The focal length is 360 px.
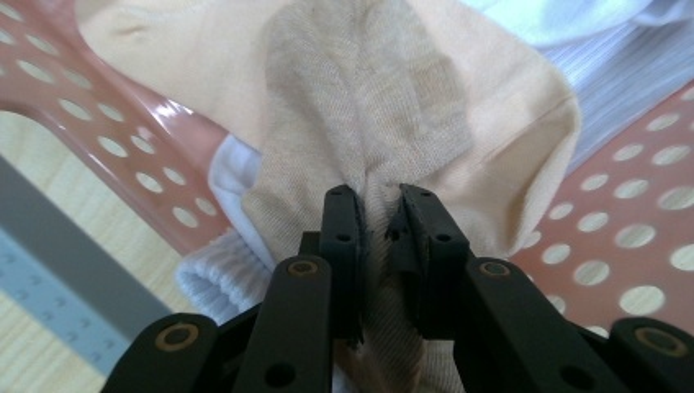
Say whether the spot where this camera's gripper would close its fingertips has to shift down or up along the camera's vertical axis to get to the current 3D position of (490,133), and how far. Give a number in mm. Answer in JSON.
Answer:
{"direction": "up", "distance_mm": 26}

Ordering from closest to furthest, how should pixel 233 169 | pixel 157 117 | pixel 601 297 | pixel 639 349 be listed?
pixel 639 349, pixel 601 297, pixel 233 169, pixel 157 117

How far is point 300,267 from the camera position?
0.071 metres

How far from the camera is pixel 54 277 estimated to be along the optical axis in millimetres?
66

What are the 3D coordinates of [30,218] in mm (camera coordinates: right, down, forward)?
(-63, 4, 70)

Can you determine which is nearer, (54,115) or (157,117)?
(54,115)

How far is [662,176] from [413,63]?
8.3 centimetres

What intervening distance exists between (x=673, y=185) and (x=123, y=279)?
14.5cm

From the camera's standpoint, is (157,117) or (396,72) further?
(157,117)

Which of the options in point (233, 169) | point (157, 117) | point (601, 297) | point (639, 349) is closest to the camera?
point (639, 349)

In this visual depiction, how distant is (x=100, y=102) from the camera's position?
0.120 meters

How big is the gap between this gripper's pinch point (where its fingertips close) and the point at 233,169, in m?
0.050

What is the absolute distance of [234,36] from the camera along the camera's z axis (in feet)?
0.427

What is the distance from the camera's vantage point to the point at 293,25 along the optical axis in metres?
0.097

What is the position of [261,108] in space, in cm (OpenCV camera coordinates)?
(-3.1, -3.2, 12.9)

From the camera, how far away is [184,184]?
0.408ft

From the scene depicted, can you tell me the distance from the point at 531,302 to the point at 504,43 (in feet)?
0.244

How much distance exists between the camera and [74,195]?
14.8 centimetres

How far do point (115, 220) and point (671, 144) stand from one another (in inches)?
8.17

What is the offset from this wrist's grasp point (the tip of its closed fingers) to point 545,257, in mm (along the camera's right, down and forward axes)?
(56, 13, 2)

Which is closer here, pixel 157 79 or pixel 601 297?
pixel 601 297

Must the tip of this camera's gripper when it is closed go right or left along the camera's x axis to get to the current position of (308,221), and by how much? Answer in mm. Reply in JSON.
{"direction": "left", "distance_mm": 20}

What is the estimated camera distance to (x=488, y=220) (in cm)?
9.7

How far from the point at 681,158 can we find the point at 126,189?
0.163 meters

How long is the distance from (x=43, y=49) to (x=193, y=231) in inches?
3.11

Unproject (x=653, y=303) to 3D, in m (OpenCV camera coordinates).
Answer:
(0.070, 0.025, 0.081)

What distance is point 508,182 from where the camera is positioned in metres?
0.099
